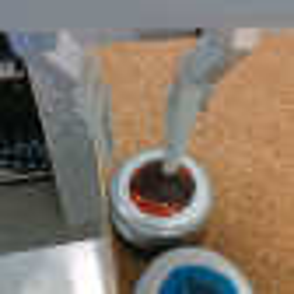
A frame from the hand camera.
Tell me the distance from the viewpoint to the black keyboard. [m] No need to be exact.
1.80 m
